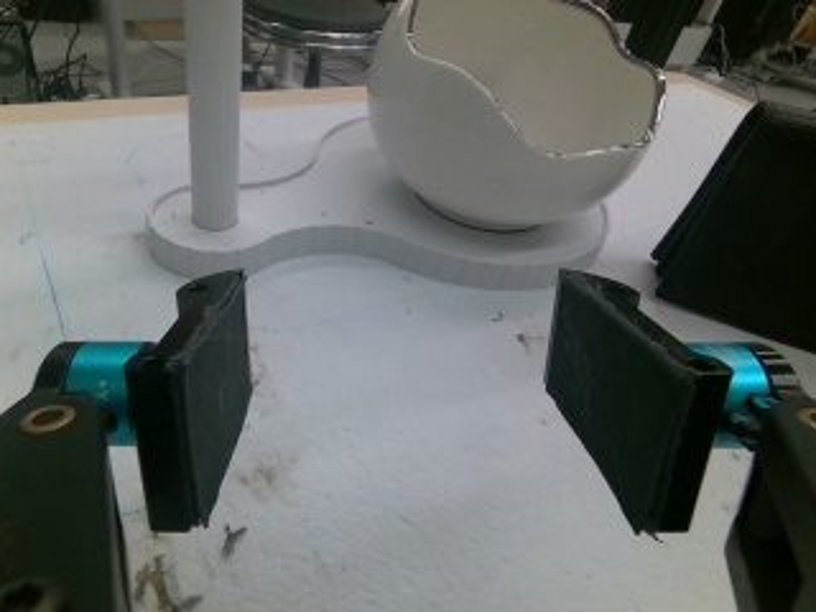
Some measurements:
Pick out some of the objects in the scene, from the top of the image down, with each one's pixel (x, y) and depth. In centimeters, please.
1. white ceramic bowl: [495, 113]; 21.1 cm
2. white wavy base stand: [332, 195]; 28.1 cm

